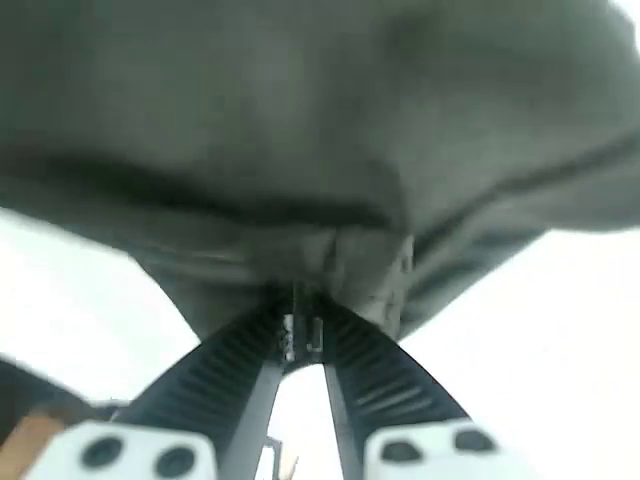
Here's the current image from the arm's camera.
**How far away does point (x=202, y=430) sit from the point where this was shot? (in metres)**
0.080m.

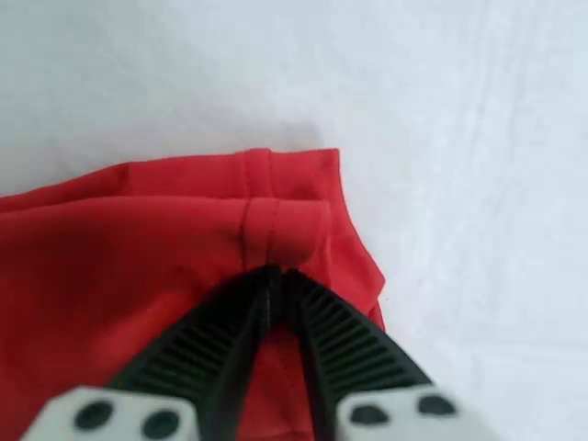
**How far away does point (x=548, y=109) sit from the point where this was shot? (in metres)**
0.110m.

